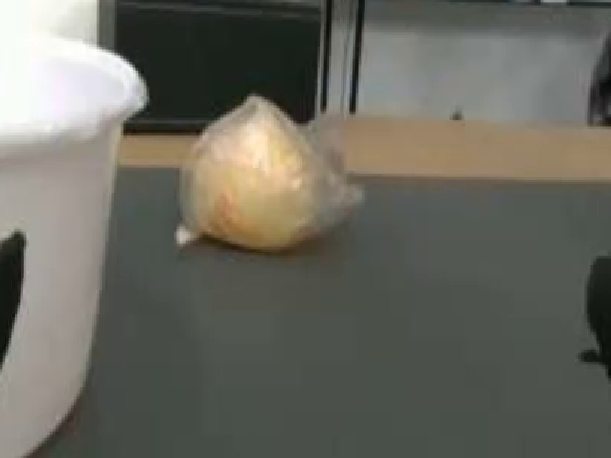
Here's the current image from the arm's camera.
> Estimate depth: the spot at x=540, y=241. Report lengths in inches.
20.7 inches
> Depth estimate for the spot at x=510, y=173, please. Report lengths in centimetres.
69.8 centimetres
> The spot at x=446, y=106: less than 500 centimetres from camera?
yes
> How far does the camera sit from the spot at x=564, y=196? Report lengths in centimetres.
64.1 centimetres
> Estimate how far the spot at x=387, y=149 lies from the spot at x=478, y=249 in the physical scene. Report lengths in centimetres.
24.3 centimetres
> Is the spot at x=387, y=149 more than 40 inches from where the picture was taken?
no
